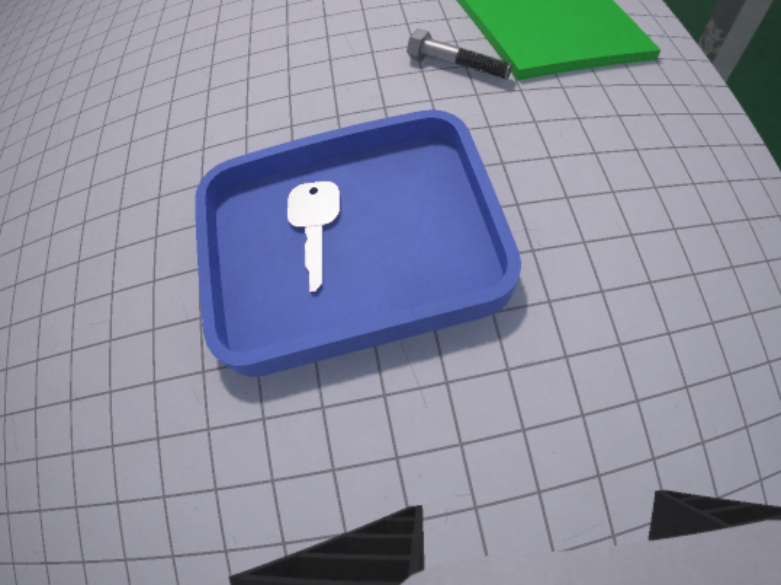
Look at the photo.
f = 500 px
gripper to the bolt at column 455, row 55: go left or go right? left
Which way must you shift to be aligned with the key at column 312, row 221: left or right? left
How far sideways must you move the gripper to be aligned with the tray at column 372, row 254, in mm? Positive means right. -52
